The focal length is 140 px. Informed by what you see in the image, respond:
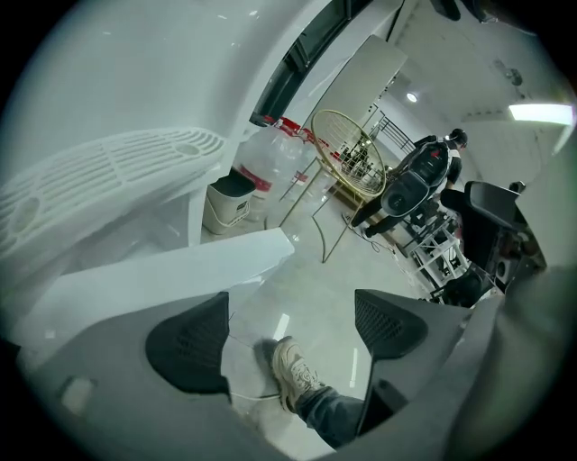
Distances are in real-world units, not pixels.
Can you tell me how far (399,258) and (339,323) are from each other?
202.2 centimetres

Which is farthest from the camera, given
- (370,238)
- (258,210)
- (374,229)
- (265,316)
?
(370,238)

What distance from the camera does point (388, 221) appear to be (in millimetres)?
1201

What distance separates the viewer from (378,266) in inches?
47.46

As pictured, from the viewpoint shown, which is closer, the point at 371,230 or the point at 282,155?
the point at 282,155

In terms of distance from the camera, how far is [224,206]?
0.449 meters

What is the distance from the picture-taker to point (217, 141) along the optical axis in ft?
0.401

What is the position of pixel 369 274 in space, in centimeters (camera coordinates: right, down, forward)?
(64.9, 39.3, 101.4)

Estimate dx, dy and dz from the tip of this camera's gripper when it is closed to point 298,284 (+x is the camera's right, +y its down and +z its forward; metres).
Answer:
(0.028, 0.219, 0.501)

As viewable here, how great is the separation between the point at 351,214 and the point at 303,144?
152.1 centimetres

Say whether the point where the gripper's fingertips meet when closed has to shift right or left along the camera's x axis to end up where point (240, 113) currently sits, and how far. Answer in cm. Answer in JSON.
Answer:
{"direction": "left", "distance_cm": 6.5}

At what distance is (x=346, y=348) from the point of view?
0.475m

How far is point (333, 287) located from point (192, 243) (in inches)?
27.60

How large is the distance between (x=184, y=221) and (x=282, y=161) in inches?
17.32

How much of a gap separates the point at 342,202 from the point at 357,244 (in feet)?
3.174

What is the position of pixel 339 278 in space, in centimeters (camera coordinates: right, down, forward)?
(29.7, 31.8, 78.5)

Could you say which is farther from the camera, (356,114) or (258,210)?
(356,114)

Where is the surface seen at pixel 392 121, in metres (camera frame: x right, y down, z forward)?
(4.854, -5.105, 4.612)

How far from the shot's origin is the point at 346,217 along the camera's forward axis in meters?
1.506

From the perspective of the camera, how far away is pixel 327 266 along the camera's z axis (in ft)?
2.649

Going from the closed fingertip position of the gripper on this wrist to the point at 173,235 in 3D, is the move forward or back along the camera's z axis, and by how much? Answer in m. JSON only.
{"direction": "forward", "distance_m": 0.147}

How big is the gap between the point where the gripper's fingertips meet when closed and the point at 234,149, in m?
0.186

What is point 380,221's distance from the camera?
128.1 cm

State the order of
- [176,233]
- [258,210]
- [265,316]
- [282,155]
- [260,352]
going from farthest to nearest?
[258,210], [282,155], [265,316], [260,352], [176,233]

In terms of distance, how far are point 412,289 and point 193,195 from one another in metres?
2.273

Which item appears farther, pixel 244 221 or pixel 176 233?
pixel 244 221

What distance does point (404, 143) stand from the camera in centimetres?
503.3
